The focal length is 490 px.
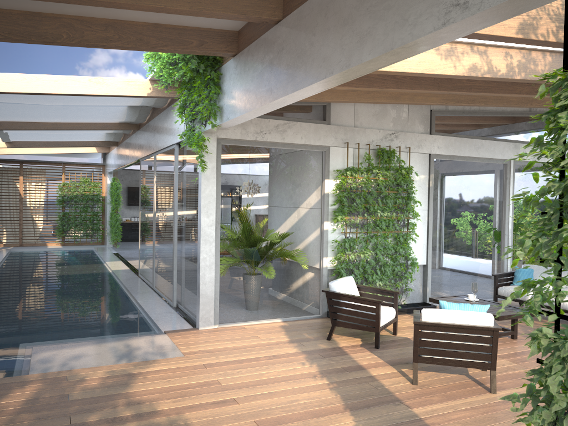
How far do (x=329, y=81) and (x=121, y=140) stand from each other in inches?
475

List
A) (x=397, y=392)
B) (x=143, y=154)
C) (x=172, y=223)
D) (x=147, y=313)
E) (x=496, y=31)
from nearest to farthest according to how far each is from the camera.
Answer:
1. (x=496, y=31)
2. (x=397, y=392)
3. (x=147, y=313)
4. (x=172, y=223)
5. (x=143, y=154)

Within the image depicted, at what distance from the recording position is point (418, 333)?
483cm

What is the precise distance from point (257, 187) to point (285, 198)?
48cm

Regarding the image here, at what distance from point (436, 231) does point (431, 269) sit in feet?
2.22

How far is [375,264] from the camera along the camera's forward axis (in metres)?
7.76

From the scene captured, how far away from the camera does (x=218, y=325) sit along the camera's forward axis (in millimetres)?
6911

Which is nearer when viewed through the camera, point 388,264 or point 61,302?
point 388,264

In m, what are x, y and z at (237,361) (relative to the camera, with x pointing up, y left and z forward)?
(-1.65, 0.52, 5.47)

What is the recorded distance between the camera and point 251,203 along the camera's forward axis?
7100mm

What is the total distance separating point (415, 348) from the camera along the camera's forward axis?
4.88 m

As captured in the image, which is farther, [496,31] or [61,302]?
[61,302]

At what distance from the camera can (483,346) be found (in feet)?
15.4

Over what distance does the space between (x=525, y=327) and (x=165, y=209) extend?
20.4 feet

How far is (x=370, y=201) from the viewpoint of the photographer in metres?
7.62

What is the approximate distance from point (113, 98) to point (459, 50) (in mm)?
5531

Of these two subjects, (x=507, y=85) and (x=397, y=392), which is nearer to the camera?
(x=397, y=392)

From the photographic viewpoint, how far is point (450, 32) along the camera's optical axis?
263cm

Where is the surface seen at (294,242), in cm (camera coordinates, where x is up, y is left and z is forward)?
(-45, -15, 741)

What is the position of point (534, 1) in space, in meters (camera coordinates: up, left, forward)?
(0.95, -1.13, 2.21)

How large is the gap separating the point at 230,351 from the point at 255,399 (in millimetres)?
1429

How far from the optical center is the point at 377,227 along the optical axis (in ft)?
25.5

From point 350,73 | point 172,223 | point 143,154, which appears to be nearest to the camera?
point 350,73
